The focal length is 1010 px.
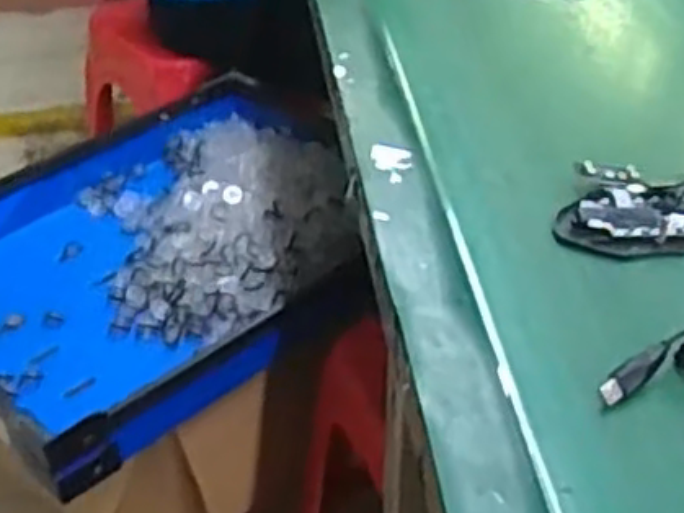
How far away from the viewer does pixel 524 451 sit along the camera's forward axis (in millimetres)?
557

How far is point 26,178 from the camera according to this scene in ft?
4.26

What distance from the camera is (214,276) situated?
1.17 meters

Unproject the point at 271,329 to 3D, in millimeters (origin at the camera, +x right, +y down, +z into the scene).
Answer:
(-75, 78, 1072)

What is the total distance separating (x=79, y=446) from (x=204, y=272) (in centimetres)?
30.8

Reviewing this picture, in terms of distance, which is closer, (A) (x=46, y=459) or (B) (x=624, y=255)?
(B) (x=624, y=255)

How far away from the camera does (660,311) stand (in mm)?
653

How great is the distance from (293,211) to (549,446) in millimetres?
738

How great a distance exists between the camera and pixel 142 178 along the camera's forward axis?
1.37 meters

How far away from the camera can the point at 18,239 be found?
1.26 metres

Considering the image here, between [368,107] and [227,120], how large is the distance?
63.2 centimetres

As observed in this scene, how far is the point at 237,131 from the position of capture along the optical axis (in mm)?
1429

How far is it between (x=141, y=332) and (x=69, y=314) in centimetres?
10.1

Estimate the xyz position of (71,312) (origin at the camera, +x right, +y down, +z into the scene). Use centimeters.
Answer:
(-31.9, 6.7, 117.6)

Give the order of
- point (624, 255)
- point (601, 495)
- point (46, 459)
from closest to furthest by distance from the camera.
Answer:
1. point (601, 495)
2. point (624, 255)
3. point (46, 459)

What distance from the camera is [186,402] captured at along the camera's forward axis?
3.373 feet

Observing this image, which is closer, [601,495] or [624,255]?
[601,495]

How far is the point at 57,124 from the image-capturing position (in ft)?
7.31

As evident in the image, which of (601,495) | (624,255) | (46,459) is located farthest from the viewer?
(46,459)

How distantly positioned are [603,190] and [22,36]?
2058 millimetres

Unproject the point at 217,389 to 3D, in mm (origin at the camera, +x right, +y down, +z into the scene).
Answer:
(-132, 142, 1064)

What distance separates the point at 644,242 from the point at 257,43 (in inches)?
35.79
